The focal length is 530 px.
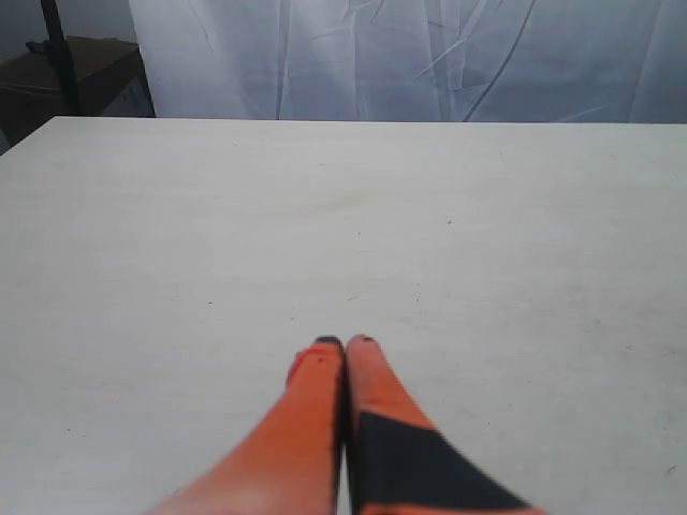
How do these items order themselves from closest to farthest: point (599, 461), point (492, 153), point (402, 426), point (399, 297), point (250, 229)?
1. point (402, 426)
2. point (599, 461)
3. point (399, 297)
4. point (250, 229)
5. point (492, 153)

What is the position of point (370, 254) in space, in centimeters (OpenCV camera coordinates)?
(2.4, 1.8, 44.3)

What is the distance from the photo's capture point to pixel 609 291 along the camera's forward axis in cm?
40.4

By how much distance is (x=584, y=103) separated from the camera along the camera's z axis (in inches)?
31.01

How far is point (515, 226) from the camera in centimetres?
47.6

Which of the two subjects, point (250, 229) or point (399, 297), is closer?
point (399, 297)

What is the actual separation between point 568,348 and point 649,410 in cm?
5.8

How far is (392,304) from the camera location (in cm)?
39.3

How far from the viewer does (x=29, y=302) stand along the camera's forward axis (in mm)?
398

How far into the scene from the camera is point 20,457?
0.293 m

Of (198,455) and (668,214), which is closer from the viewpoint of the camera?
(198,455)

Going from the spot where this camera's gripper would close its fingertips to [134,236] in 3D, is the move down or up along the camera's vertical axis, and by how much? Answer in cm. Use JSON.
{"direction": "up", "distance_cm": 2.9}

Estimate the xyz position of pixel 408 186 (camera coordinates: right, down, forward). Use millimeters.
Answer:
(68, -49, 540)

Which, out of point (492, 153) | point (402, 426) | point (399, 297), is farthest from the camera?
point (492, 153)

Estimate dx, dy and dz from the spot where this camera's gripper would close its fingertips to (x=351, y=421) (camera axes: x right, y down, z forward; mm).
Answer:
(0, 2, -23)

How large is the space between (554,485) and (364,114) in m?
0.628

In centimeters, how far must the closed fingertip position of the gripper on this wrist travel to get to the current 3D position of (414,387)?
22.4

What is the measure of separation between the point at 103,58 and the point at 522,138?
2.240 ft

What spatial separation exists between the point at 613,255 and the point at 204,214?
1.181 feet

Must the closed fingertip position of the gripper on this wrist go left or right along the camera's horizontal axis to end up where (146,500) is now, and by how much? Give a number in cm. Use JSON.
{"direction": "left", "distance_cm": 10.2}

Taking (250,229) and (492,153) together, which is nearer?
(250,229)

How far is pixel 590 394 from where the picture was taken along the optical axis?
0.325m

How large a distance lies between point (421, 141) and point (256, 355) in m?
0.370

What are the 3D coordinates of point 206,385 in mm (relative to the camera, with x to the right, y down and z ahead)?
(-85, 95, 332)

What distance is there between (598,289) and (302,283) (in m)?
0.226

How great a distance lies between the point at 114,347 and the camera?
0.360 meters

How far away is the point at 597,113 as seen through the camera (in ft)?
2.602
